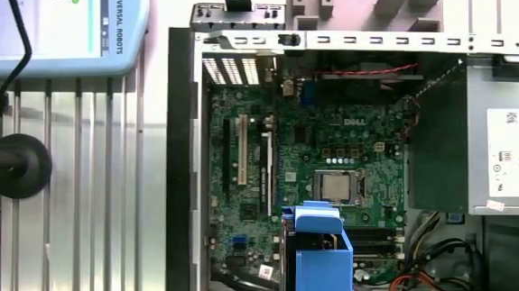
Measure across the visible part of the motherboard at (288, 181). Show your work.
Real size ~ 24.2 cm
Edge pixels: (211, 176), (403, 190)
Apparent size = sqrt((403 - 211)**2 + (190 - 176)**2) = 193 px
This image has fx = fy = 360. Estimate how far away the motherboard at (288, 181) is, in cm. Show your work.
Depth = focal length * real size / apparent size = 360 * 24.2 / 193 = 45.1 cm
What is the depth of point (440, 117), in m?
0.367
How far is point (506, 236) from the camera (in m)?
0.410
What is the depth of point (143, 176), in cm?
46.1
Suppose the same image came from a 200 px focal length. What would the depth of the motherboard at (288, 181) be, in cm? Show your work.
Depth = focal length * real size / apparent size = 200 * 24.2 / 193 = 25.1 cm
